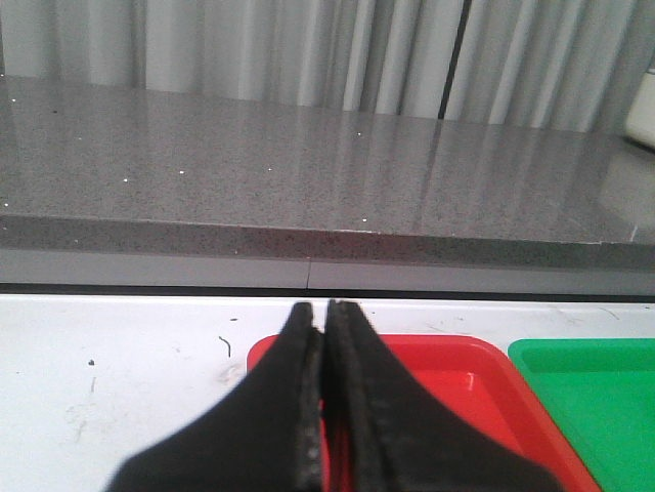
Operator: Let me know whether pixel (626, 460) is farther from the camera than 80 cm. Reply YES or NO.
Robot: NO
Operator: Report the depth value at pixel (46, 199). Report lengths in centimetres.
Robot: 56.6 cm
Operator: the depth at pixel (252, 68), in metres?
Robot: 1.125 m
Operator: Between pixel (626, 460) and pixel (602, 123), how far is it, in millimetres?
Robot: 1136 mm
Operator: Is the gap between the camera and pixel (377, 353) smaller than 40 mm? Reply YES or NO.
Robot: NO
